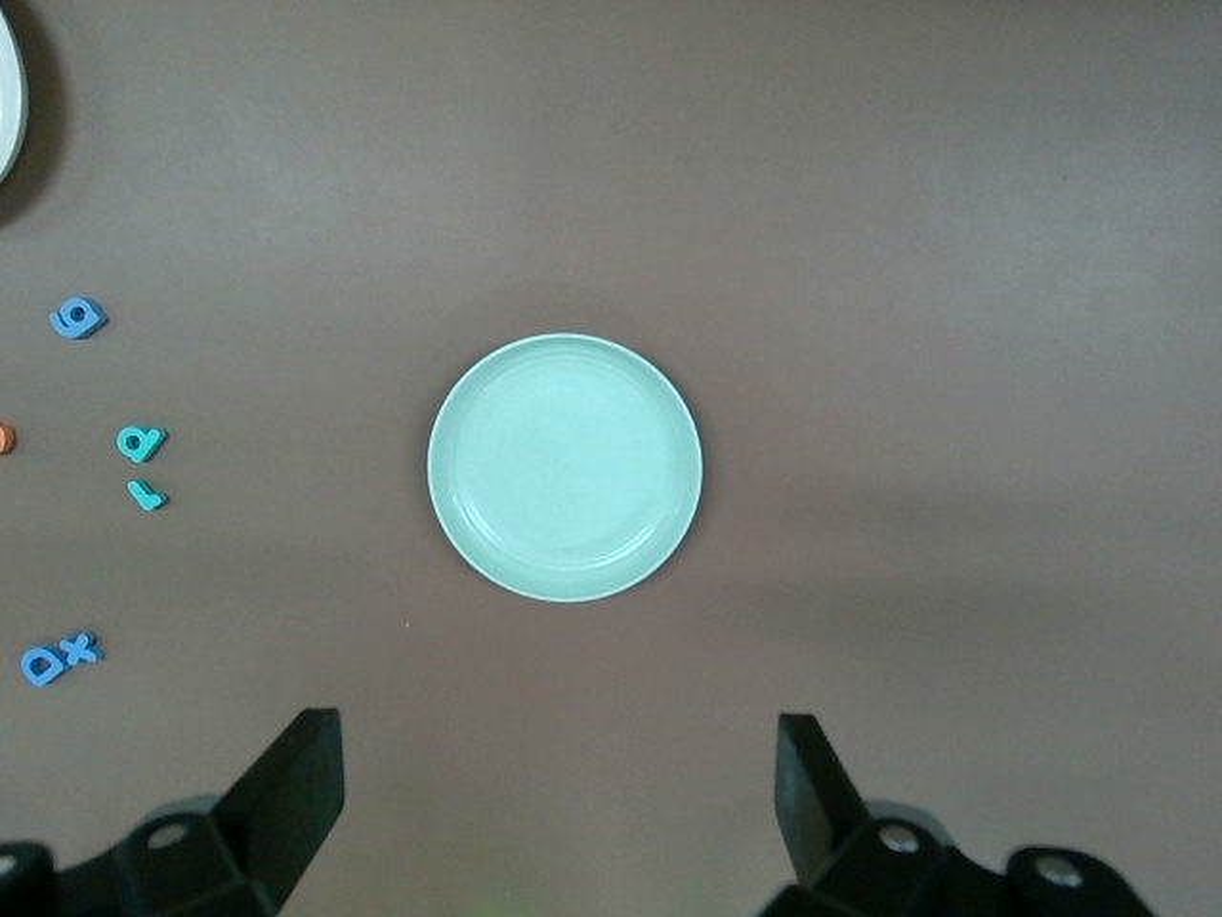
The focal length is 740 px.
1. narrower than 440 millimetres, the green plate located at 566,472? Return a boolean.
true
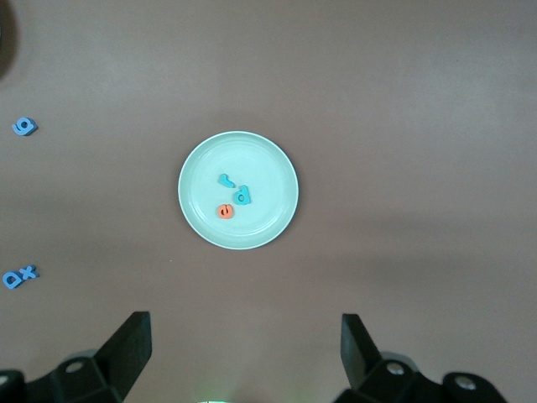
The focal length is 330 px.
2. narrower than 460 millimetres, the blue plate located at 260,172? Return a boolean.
true
